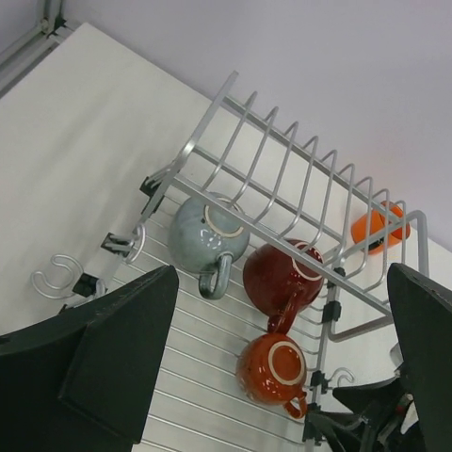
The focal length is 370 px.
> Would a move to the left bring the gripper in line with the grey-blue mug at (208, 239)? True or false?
true
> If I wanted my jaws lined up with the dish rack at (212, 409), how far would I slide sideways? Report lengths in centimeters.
left by 8.4 cm
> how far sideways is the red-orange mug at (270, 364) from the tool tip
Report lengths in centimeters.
left by 1.1 cm
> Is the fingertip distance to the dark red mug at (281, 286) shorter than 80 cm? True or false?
true
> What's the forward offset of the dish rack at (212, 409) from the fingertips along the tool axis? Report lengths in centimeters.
3.6 cm
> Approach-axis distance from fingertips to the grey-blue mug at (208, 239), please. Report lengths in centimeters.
17.6 cm
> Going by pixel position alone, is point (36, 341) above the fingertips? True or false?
false
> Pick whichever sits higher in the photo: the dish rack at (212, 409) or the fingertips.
the fingertips
